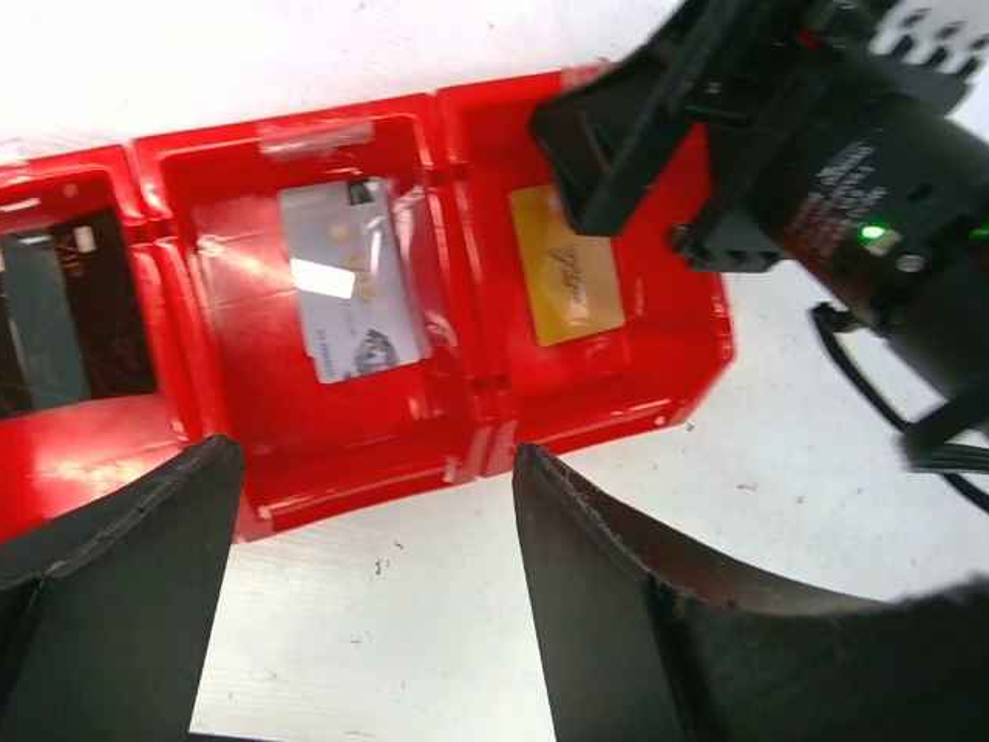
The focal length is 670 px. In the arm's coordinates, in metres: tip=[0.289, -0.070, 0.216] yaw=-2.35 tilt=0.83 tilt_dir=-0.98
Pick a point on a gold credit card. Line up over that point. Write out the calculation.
Gold credit card: pixel (575, 302)
Spot straight below the gripper: (310, 385)
Offset right in the picture ≈ 0.140 m
Offset up in the picture ≈ 0.043 m
Picture right, in the arm's axes = (cos(yaw), sin(yaw)) = (cos(-2.35), sin(-2.35)) = (-0.703, -0.711)
Picture up, in the arm's axes = (-sin(yaw), cos(yaw)) = (0.711, -0.703)
Move = offset right × picture right + offset up × picture up = 0.140 × (-0.703, -0.711) + 0.043 × (0.711, -0.703) = (-0.068, -0.130) m
Goal = tip + move = (0.289, -0.070) + (-0.068, -0.130) = (0.221, -0.200) m
Length of the move = √((-0.068)² + (-0.130)²) = 0.147 m
Already lined up (within 0.02 m)? 0.147 ≥ 0.02, so no
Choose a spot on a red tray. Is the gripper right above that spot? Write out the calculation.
Red tray: pixel (365, 441)
Spot straight below the gripper: (310, 385)
Offset right in the picture ≈ 0.027 m
Offset up in the picture ≈ -0.029 m
Picture right, in the arm's axes = (cos(yaw), sin(yaw)) = (cos(-2.35), sin(-2.35)) = (-0.703, -0.711)
Picture up, in the arm's axes = (-sin(yaw), cos(yaw)) = (0.711, -0.703)
Move = offset right × picture right + offset up × picture up = 0.027 × (-0.703, -0.711) + (-0.029) × (0.711, -0.703) = (-0.040, 0.001) m
Goal = tip + move = (0.289, -0.070) + (-0.040, 0.001) = (0.249, -0.069) m
Length of the move = √((-0.040)² + 0.001²) = 0.040 m
Lined up (within 0.02 m)? 0.040 ≥ 0.02, so no
